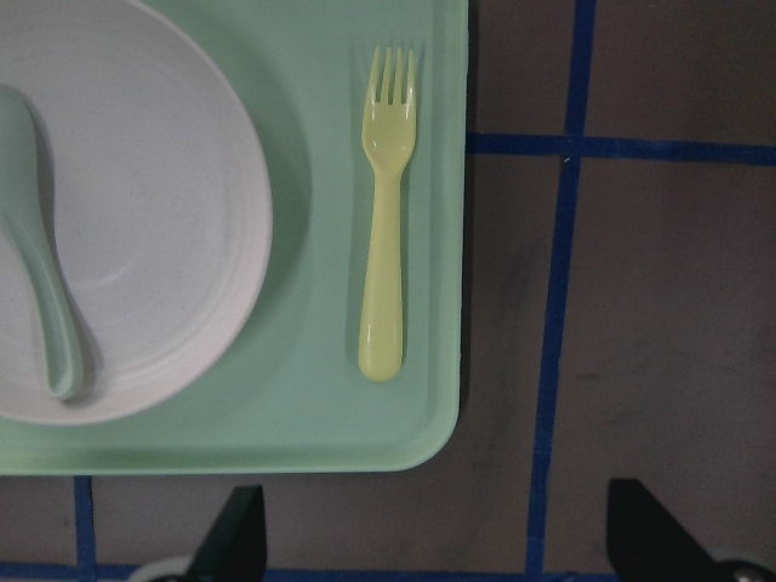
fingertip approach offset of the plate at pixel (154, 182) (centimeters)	12
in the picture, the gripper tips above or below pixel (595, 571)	above
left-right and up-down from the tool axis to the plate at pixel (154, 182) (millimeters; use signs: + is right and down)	(-125, -99)
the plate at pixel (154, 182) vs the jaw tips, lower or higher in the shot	higher
